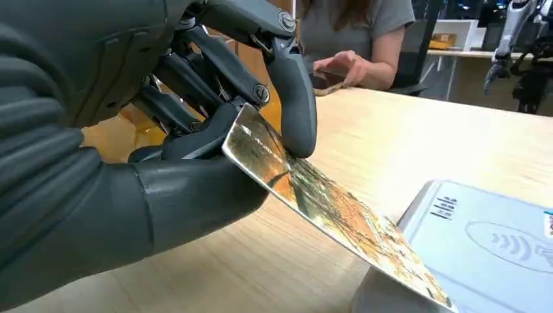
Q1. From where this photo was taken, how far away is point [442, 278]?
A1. 0.101 meters

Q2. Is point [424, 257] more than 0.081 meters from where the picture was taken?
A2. yes

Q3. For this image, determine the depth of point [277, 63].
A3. 0.132 meters

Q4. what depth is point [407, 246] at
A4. 0.114 meters

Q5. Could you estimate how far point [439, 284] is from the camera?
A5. 0.099 meters

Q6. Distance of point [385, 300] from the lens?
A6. 0.093 meters

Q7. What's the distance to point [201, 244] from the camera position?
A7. 0.153 meters

